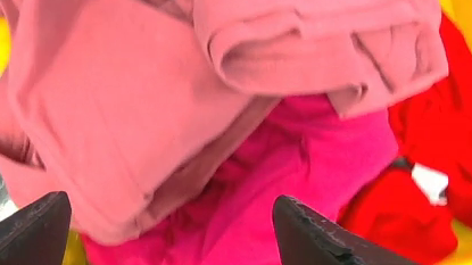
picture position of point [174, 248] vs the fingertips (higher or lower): Lower.
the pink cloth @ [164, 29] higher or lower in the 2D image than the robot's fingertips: Higher.
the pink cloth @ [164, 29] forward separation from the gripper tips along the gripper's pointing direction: 4.2 in.
